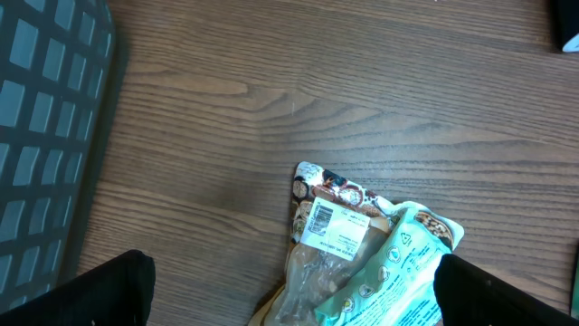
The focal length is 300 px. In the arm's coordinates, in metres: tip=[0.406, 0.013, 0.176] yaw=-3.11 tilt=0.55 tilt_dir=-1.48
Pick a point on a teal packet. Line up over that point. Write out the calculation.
Teal packet: pixel (389, 271)
Spot straight below the gripper: (296, 221)
Offset right in the image ~ 0.071 m
Offset up in the image ~ -0.035 m
Image right, in the arm's axes = (cos(yaw), sin(yaw)) = (cos(-3.11), sin(-3.11)) = (-1.000, -0.032)
Image up, in the arm's axes = (-sin(yaw), cos(yaw)) = (0.032, -1.000)
Move = offset right * image right + offset up * image up = 0.071 * (-1.000, -0.032) + (-0.035) * (0.032, -1.000) = (-0.072, 0.033) m
Target = tip + move = (0.406, 0.013) + (-0.072, 0.033) = (0.334, 0.046) m
Length of the move = sqrt((-0.072)**2 + 0.033**2) = 0.079 m
Lined up before moving (within 0.02 m)? 0.079 >= 0.02, so no
